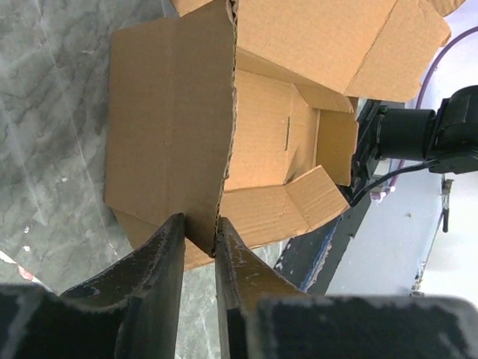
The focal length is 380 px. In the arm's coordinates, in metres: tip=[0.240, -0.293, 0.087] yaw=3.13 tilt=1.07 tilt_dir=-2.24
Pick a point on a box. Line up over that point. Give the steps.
Box: pixel (265, 169)
Spot straight below the gripper: (136, 208)
Offset right in the image ≈ 0.157 m
Offset up in the image ≈ 0.006 m
Image right, in the arm's axes = (cos(yaw), sin(yaw)) = (cos(3.13), sin(3.13)) = (-1.000, 0.012)
Image up, in the arm's axes = (-sin(yaw), cos(yaw)) = (-0.012, -1.000)
Move = offset right · image right + offset up · image up = 0.157 · (-1.000, 0.012) + 0.006 · (-0.012, -1.000) = (-0.157, -0.004) m
New position = tip + move = (0.240, -0.293) + (-0.157, -0.004) = (0.083, -0.297) m
Length of the move = √((-0.157)² + (-0.004)²) = 0.157 m
Lined up to begin with (within 0.02 m)? 0.157 ≥ 0.02, so no
